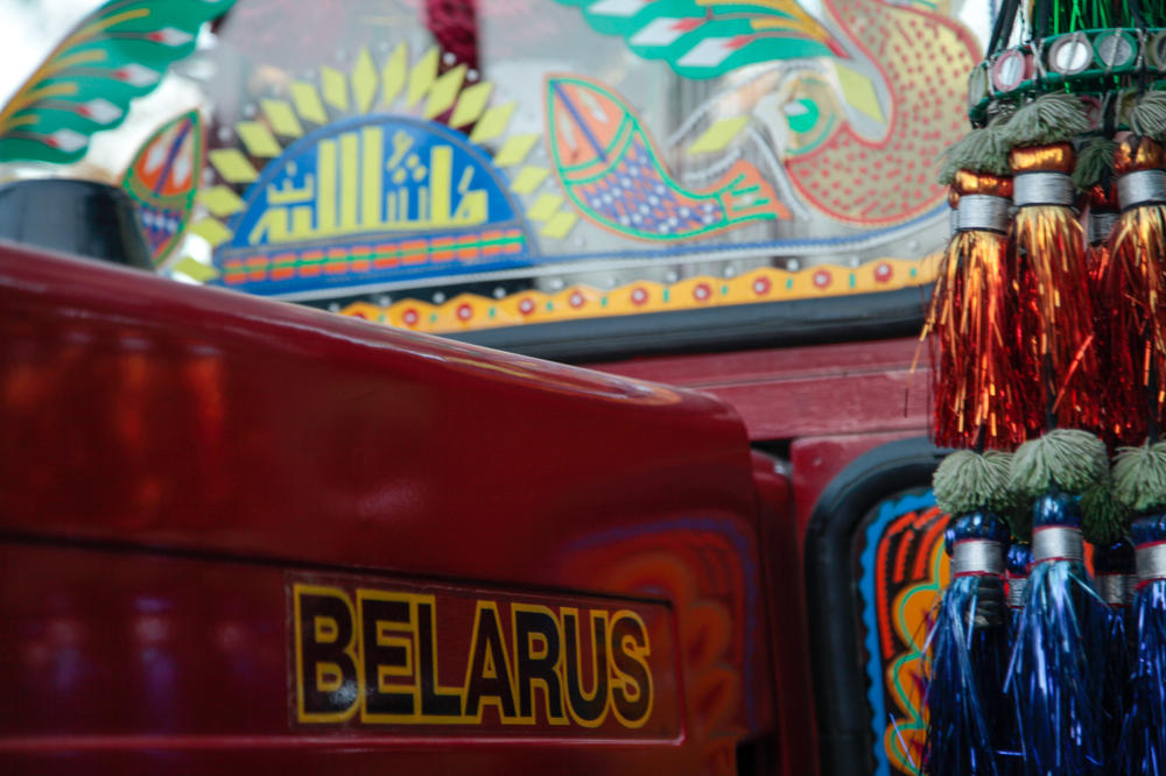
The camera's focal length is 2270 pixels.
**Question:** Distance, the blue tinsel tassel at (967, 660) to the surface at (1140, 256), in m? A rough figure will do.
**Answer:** 0.3 meters

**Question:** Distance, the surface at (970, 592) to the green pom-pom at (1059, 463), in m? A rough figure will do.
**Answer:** 0.1 meters

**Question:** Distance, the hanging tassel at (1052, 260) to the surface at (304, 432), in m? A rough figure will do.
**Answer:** 0.5 meters

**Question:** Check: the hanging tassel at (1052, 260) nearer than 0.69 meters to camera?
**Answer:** no

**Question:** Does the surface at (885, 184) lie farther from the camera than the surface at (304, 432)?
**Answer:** yes

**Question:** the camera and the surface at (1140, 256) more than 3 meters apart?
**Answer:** no

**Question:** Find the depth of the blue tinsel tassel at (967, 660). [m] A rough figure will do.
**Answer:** 1.4 meters

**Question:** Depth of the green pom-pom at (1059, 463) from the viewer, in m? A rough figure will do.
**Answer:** 1.4 meters

